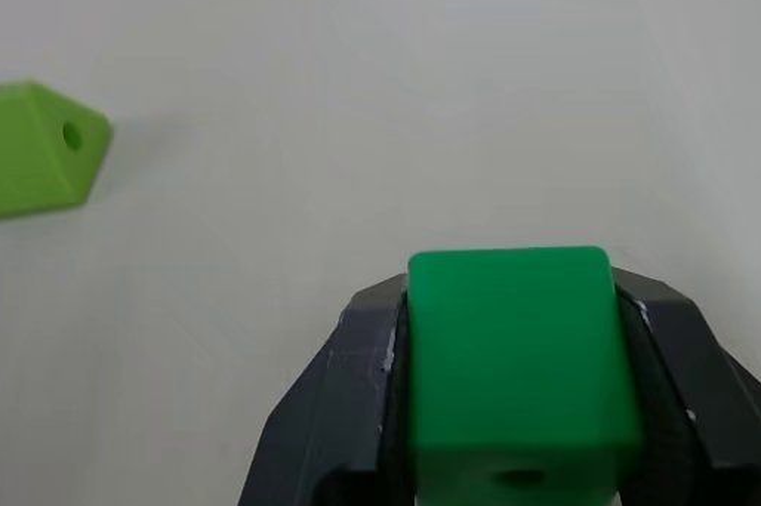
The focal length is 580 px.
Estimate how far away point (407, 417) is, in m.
0.070
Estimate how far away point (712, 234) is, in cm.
11.3
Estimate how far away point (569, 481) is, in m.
0.075
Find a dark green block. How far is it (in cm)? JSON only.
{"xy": [517, 367], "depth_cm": 7.2}
